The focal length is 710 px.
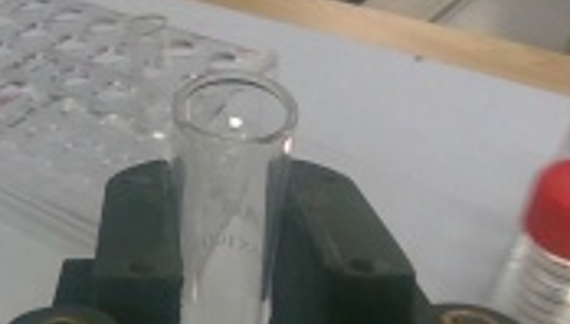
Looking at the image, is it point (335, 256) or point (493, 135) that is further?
point (493, 135)

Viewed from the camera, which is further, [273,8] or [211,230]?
[273,8]

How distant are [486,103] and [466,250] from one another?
0.14 meters

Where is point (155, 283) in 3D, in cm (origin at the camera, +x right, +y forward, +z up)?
(-1.4, 7.4, -1.3)

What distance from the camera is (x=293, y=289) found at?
0.09 m

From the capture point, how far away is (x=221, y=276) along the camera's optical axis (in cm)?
9.0

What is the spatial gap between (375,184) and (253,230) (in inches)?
11.26

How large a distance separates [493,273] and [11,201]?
22.7cm

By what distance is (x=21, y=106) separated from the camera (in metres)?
0.31

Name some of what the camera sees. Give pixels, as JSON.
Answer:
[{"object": "uncapped clear test tube", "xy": [224, 243]}]

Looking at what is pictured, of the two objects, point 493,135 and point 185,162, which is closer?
point 185,162

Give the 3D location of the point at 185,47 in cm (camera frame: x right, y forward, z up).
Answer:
(-4.7, 33.0, 5.2)

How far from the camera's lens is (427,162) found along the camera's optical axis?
38.9 centimetres

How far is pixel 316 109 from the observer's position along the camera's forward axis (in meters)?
0.43

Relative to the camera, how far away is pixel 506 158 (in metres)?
0.40

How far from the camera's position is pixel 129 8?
0.54 m

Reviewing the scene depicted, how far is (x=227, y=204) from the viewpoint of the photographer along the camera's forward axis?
3.37 inches
